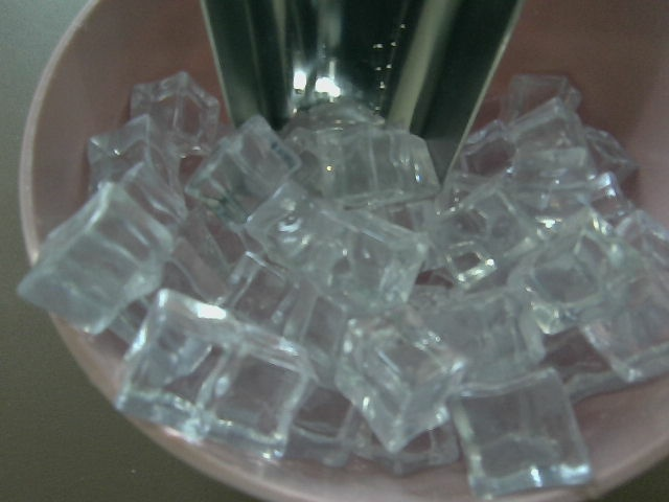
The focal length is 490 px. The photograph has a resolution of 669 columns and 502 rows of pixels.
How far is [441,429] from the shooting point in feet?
0.378

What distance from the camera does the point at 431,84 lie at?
144mm

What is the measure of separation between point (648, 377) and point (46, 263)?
0.156 metres

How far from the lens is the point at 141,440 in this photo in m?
0.193

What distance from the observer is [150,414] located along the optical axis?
103mm

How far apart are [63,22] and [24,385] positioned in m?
0.196

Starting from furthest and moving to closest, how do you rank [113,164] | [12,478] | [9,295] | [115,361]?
[9,295] → [12,478] → [113,164] → [115,361]

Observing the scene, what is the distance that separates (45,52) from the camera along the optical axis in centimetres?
26.0

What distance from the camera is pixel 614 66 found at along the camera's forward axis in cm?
17.1

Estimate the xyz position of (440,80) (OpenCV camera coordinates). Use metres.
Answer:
(0.031, -0.051, 0.142)

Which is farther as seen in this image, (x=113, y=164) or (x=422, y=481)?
(x=113, y=164)

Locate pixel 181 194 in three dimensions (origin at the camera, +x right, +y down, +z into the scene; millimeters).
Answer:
(-49, -19, 154)

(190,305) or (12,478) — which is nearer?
(190,305)

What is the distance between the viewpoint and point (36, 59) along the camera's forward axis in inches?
10.17

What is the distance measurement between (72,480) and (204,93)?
154mm

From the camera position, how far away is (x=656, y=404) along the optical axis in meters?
0.118

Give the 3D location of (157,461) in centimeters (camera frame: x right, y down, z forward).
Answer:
(-6.9, 8.1, 18.9)

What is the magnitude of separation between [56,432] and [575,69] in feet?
0.799

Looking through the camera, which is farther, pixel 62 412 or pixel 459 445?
pixel 62 412

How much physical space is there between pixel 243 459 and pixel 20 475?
0.136m

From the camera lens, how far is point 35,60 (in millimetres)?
258

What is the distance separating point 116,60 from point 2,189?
120 millimetres

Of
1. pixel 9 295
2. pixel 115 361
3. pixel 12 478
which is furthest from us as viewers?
pixel 9 295
